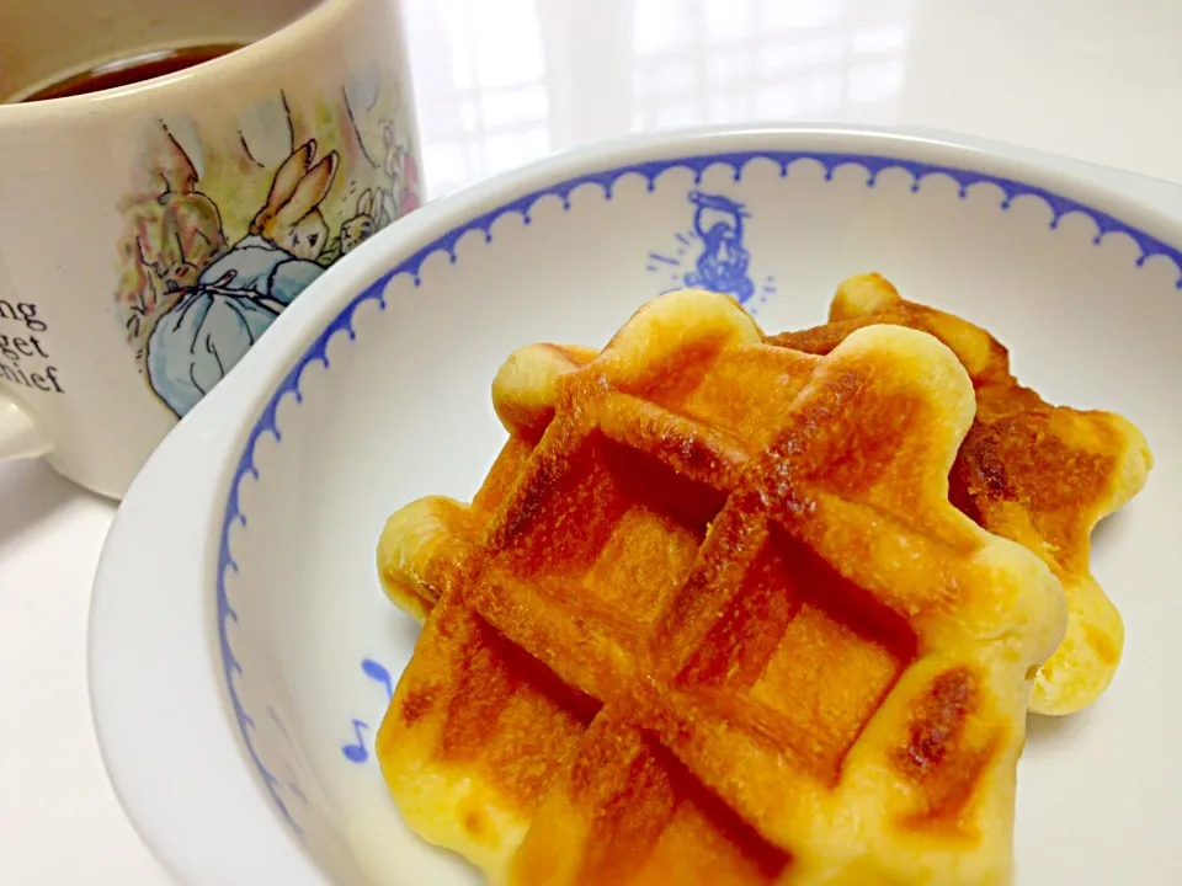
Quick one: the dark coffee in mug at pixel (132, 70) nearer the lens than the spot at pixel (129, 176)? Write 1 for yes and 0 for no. 0
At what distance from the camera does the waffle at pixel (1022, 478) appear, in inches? about 9.2 in
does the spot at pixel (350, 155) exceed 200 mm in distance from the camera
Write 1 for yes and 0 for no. 1
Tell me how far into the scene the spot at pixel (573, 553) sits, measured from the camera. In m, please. about 0.224 m
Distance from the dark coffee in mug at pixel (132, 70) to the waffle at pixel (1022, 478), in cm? about 17.5 cm
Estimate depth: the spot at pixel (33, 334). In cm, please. about 24.1 cm
